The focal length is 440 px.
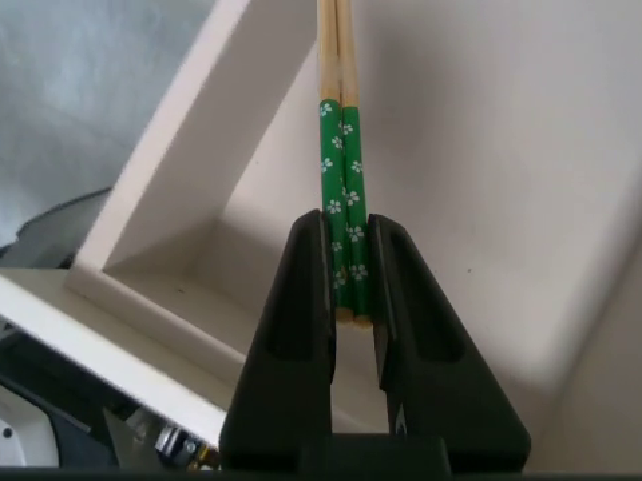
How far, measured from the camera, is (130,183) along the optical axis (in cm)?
25.4

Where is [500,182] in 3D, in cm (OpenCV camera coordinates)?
(15.3, -5.0, 37.3)

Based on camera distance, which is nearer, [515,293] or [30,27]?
[515,293]

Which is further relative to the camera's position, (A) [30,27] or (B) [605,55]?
(A) [30,27]

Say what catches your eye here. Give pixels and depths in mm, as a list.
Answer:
- drawer [178, 159]: 272 mm

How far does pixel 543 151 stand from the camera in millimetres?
371

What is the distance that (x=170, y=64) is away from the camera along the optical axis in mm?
818

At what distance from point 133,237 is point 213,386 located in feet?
0.350

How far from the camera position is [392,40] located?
1.277 ft

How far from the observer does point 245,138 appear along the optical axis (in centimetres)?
35.2

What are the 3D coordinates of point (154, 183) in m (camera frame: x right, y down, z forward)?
(-0.100, -0.034, 0.260)

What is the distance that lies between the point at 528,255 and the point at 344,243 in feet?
0.970

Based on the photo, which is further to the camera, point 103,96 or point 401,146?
point 103,96

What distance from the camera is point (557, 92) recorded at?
372 millimetres

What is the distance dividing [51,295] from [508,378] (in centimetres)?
33.7

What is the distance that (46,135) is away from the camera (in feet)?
2.720

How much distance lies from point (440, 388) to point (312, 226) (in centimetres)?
5.6

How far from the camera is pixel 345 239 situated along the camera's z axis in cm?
12.6
